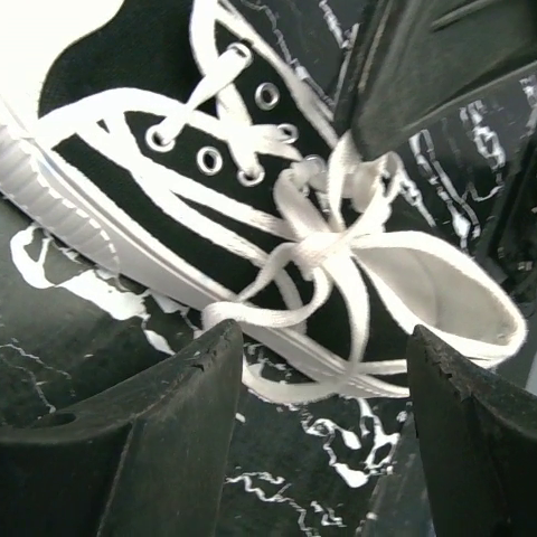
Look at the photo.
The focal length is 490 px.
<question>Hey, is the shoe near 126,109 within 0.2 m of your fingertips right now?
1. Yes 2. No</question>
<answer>1</answer>
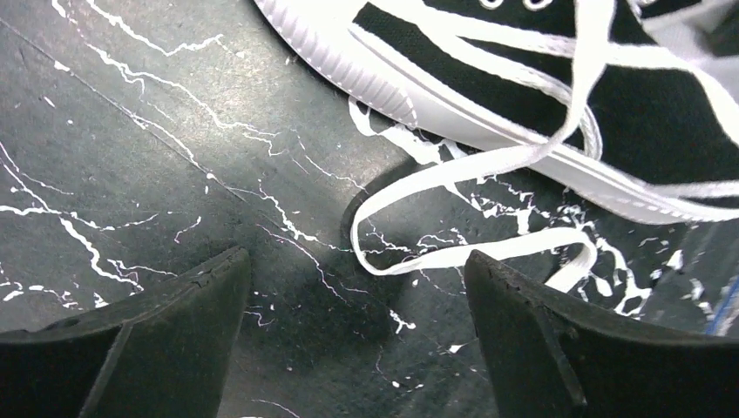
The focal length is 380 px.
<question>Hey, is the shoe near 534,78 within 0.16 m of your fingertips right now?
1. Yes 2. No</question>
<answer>1</answer>
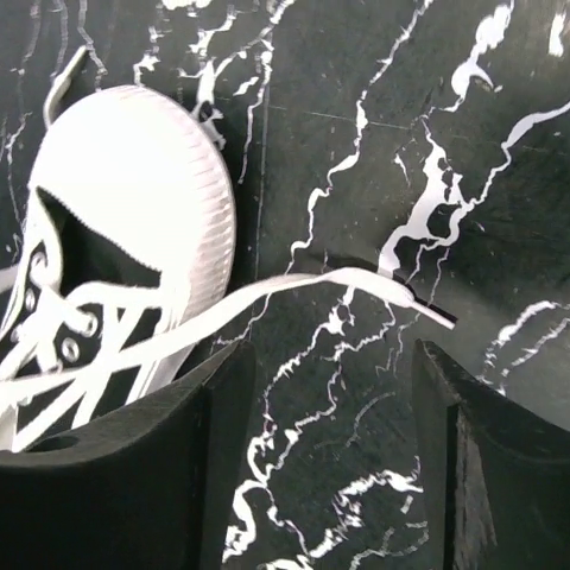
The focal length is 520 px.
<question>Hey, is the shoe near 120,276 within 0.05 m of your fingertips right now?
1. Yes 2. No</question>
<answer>2</answer>
